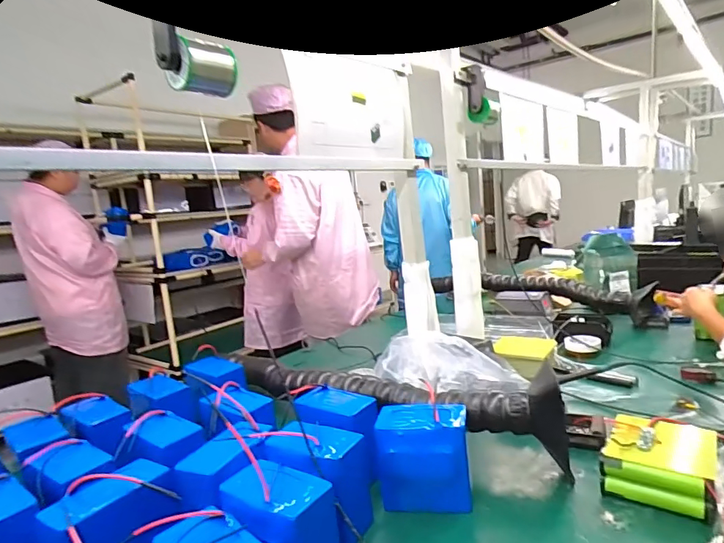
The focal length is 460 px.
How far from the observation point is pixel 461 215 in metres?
1.21

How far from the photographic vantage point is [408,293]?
109.0cm

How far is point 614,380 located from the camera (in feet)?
3.36

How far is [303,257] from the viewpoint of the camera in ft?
6.88

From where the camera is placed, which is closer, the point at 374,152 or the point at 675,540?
the point at 675,540

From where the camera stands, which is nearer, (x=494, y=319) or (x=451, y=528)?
(x=451, y=528)

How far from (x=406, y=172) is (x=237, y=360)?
0.71 metres

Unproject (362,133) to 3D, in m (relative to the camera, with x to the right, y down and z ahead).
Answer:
(0.003, -0.271, 0.901)

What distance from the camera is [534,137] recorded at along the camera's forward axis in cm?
148.7

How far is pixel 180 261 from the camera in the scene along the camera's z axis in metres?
2.67

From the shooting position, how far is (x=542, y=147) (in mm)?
1533

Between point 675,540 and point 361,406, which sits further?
point 361,406

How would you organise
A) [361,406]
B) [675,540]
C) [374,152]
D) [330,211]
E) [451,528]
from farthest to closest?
[330,211], [374,152], [361,406], [451,528], [675,540]

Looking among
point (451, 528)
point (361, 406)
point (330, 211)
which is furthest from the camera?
point (330, 211)

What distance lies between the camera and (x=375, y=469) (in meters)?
0.72

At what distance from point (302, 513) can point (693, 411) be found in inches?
32.01

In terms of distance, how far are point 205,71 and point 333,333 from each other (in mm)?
1572

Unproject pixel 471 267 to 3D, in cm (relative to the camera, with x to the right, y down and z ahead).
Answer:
(29.4, -1.1, 120.7)

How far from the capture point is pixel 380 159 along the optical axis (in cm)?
94.4

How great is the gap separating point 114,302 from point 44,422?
68.06 inches

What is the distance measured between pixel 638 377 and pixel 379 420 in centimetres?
67.6

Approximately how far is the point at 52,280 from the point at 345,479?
2.24 meters

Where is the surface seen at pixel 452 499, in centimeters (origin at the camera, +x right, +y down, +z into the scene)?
(13.9, 34.8, 69.2)
